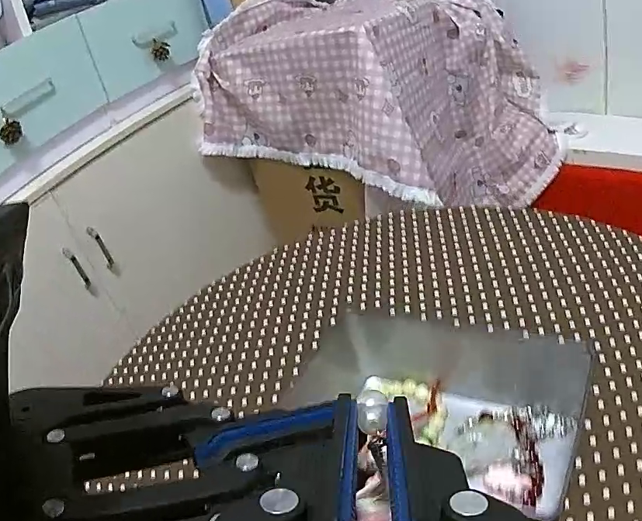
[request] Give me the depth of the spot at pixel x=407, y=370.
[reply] 29 cm
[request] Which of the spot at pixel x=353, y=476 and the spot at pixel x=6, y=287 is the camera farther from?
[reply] the spot at pixel x=6, y=287
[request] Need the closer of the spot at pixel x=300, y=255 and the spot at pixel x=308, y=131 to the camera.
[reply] the spot at pixel x=300, y=255
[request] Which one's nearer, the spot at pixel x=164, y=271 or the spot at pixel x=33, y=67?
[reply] the spot at pixel x=33, y=67
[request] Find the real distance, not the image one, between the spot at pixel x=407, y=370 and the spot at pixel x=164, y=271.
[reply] 91 cm
